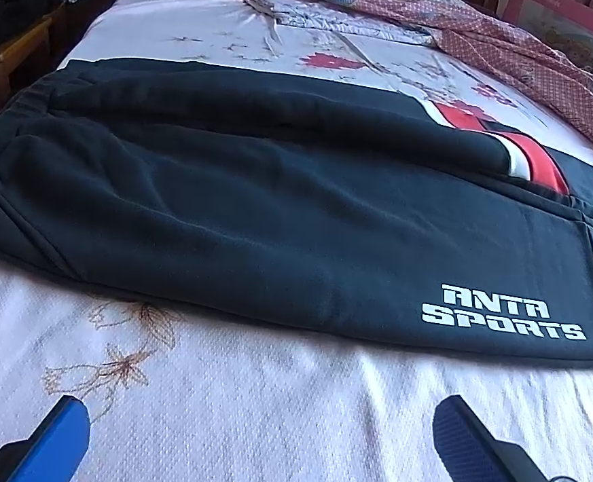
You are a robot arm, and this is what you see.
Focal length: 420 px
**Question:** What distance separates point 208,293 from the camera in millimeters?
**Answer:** Point 208,293 has a depth from the camera of 205 millimetres.

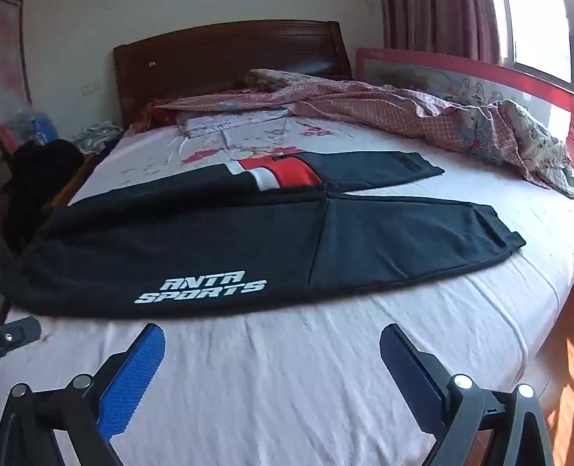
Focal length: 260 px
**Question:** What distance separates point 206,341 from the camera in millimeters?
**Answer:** Point 206,341 has a depth from the camera of 219 millimetres.

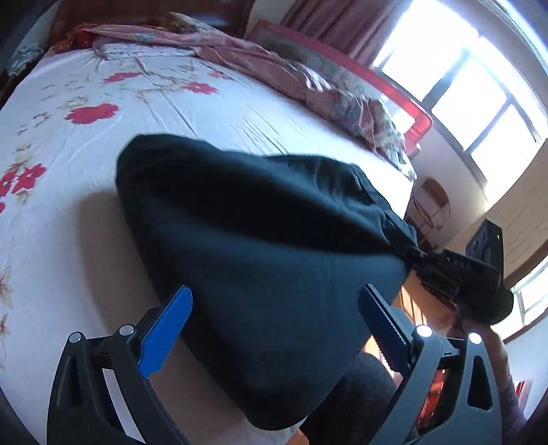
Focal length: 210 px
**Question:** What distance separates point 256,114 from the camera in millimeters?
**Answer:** Point 256,114 has a depth from the camera of 457 millimetres.

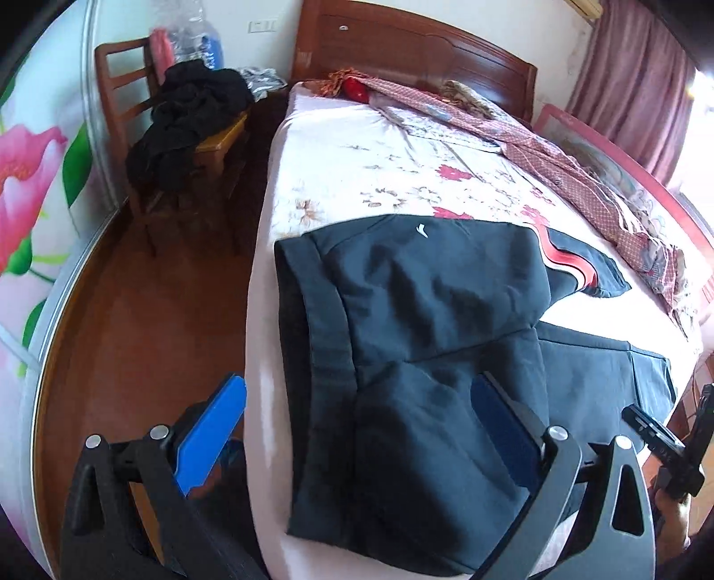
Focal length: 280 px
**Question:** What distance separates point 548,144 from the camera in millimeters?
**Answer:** Point 548,144 has a depth from the camera of 838 millimetres.

